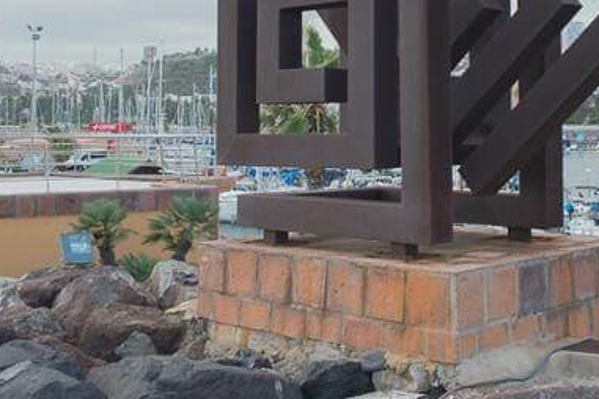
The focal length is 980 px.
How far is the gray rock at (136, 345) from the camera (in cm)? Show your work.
Opposite edges: (113, 352), (157, 346)
Physical size ≈ 26.8 cm
Apparent size = √((157 - 113)² + (352 - 346)²) = 44 px
Depth = focal length · physical size / apparent size = 980 · 26.8 / 44 = 596.9 cm
